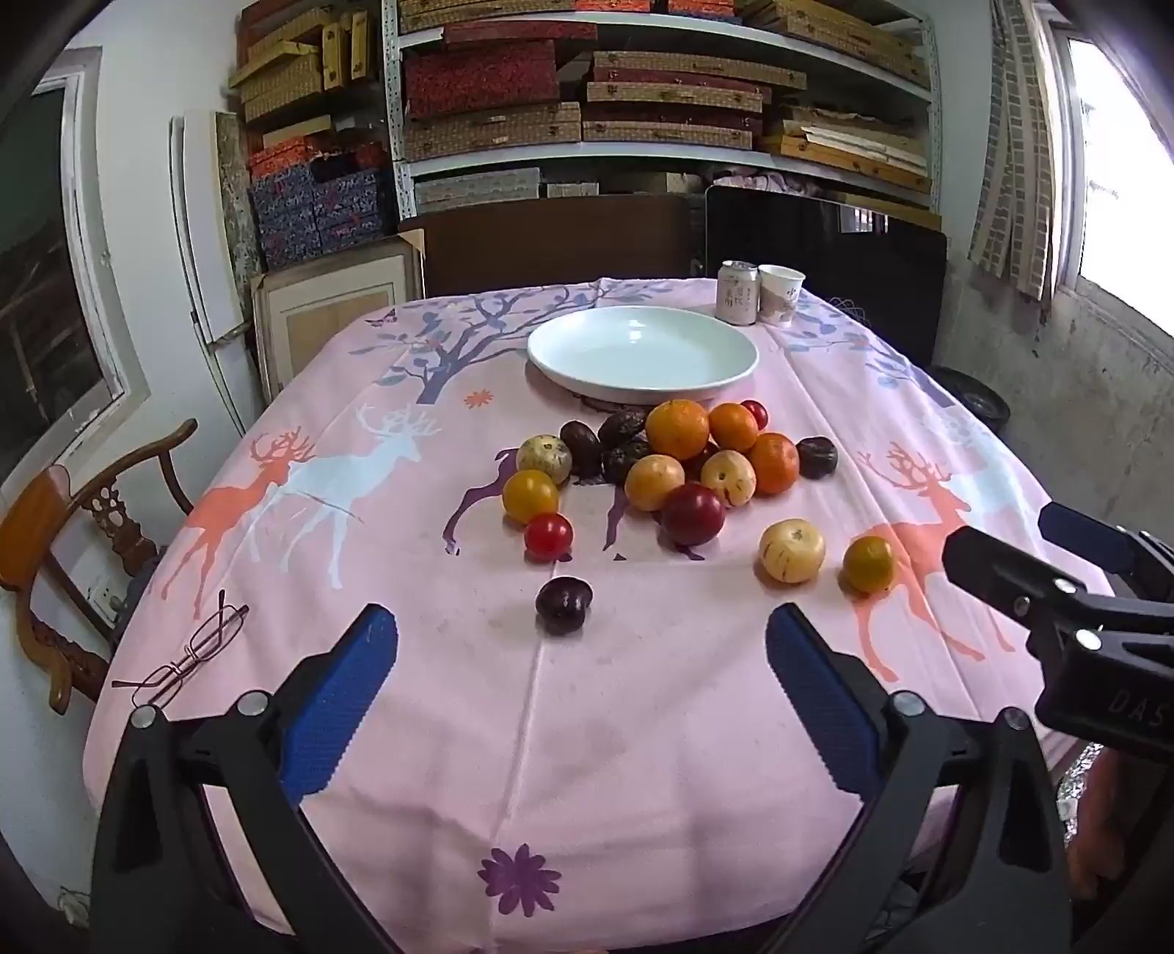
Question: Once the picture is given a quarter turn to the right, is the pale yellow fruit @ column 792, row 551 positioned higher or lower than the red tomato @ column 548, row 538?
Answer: lower

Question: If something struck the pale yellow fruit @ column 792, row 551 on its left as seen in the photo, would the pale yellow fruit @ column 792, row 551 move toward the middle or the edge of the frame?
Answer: the edge

